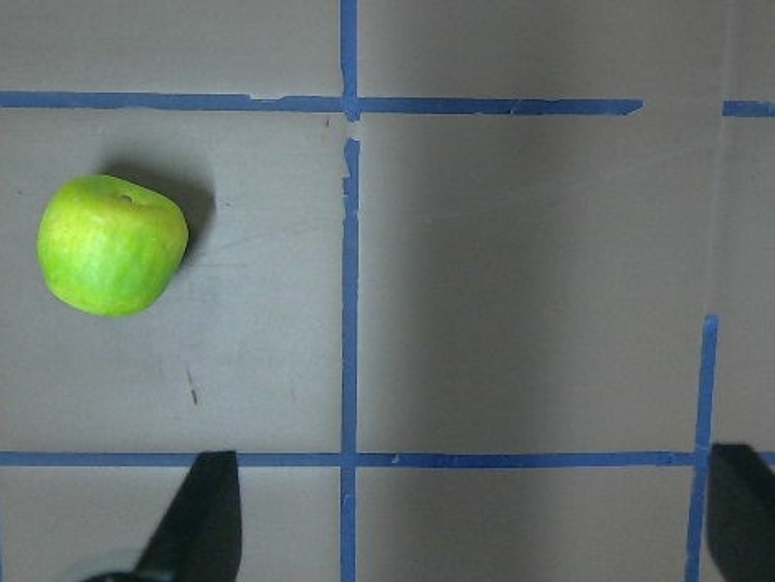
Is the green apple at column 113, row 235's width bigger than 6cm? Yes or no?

yes

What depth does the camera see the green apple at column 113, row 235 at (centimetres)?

43.2cm

